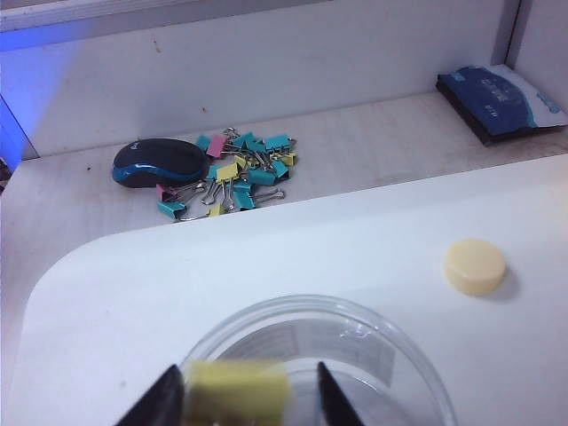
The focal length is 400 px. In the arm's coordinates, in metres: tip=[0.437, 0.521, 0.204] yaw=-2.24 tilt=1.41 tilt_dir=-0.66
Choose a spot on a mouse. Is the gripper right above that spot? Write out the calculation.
Mouse: at (160, 162)
Going straight down, the gripper lands: below the picture
Gap right in the picture ≈ -0.135 m
Gap up in the picture ≈ 0.293 m
Picture right, in the arm's axes = (cos(yaw), sin(yaw)) = (cos(-2.24), sin(-2.24)) = (-0.620, -0.784)
Picture up, in the arm's axes = (-sin(yaw), cos(yaw)) = (0.784, -0.620)
Move = gap right × picture right + gap up × picture up = -0.135 × (-0.620, -0.784) + 0.293 × (0.784, -0.620) = (0.313, -0.076) m
Target = tip + move = (0.437, 0.521) + (0.313, -0.076) = (0.750, 0.445) m
Length of the move = √(0.313² + (-0.076)²) = 0.322 m
Lined up (within 0.02 m)? 0.322 ≥ 0.02, so no
